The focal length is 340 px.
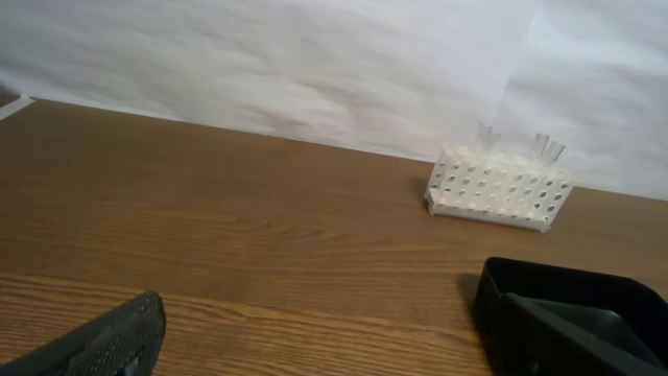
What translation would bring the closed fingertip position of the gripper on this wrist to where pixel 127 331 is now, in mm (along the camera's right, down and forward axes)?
(-50, 0, -13)

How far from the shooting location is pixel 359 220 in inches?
17.53

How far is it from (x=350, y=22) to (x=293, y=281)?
0.407 m

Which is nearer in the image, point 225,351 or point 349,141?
point 225,351

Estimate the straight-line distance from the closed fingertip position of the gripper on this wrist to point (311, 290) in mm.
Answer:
241

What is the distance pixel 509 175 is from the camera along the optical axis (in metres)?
0.453

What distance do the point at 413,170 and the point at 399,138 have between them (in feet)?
0.224

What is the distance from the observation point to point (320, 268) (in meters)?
0.357

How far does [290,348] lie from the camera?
0.898ft

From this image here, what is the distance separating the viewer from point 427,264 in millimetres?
391

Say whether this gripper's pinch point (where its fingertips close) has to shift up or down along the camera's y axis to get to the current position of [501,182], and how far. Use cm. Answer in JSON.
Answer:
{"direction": "up", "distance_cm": 4.5}

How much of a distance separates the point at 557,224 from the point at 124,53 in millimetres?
757

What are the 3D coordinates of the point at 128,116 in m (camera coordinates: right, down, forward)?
(-0.356, -0.131, 0.605)

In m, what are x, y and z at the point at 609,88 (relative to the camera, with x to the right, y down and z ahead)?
(0.481, -0.171, 0.571)

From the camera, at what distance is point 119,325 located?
0.263 feet

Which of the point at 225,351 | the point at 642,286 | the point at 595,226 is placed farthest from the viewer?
the point at 595,226

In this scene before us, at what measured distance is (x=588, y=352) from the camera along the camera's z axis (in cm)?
6.5

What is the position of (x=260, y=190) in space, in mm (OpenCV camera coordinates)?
(-91, 2, 468)

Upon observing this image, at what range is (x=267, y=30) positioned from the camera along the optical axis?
1.763 ft

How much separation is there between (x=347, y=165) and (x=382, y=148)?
0.097 m

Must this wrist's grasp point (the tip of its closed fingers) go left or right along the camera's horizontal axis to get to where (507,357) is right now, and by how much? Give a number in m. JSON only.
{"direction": "right", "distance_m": 0.046}

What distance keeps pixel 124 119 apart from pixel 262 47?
0.904 feet

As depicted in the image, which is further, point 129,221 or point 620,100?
point 620,100

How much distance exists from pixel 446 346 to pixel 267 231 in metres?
0.220

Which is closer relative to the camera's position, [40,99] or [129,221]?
[129,221]

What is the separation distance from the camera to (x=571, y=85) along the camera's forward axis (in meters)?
0.571

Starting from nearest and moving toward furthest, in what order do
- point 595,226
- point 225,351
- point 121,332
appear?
point 121,332
point 225,351
point 595,226
